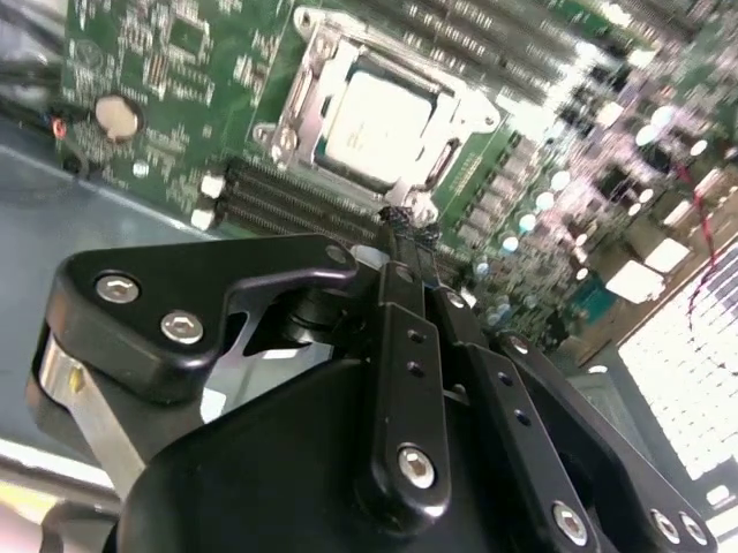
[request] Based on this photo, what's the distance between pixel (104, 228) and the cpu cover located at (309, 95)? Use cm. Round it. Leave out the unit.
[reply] 12
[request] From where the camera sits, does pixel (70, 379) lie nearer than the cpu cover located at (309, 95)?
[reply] Yes.
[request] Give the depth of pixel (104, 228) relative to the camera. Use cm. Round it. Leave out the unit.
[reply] 22
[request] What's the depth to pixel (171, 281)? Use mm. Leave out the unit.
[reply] 79
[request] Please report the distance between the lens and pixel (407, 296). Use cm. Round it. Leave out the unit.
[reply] 11
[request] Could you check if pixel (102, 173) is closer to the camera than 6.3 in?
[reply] No.
